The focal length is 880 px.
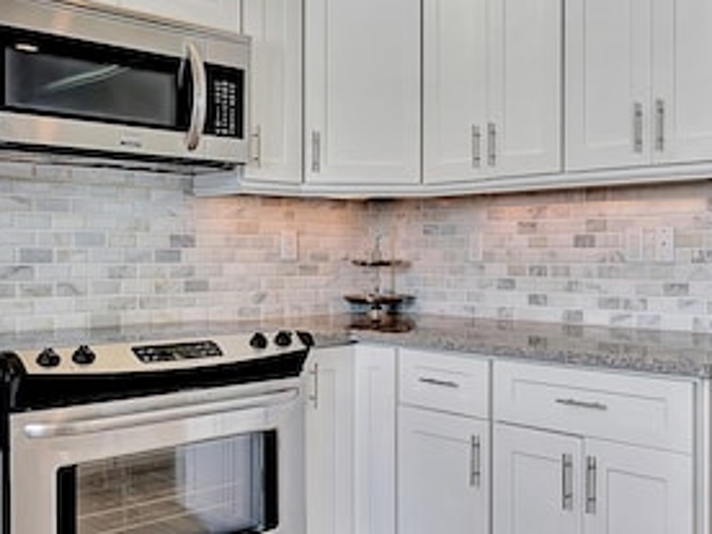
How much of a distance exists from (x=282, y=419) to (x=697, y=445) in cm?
128

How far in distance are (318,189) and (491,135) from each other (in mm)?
672

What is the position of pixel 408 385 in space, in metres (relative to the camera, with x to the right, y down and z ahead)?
(0.17, 0.37, 2.80)

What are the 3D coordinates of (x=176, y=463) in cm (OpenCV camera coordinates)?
(-48, 54, 259)

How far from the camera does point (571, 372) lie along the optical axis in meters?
2.28

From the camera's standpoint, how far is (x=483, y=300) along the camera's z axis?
344 centimetres

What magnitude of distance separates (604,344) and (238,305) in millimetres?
1548

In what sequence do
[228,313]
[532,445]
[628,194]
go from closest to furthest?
[532,445]
[628,194]
[228,313]

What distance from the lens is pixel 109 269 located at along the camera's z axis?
3.16 metres

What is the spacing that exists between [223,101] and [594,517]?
1.76 meters

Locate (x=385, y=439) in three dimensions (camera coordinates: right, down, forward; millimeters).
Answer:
(106, 556, 2881)

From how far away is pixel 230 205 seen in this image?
11.3 ft

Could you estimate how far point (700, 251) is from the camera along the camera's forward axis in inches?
106

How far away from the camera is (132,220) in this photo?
3217 mm

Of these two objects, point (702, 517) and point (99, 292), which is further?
point (99, 292)

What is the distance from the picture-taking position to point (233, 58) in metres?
3.03

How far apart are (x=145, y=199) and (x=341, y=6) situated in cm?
98

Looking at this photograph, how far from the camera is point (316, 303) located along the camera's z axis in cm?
369

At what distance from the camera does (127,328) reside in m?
3.08

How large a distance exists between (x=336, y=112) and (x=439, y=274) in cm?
80

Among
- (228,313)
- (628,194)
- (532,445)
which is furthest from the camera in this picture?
(228,313)

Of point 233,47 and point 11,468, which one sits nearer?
point 11,468
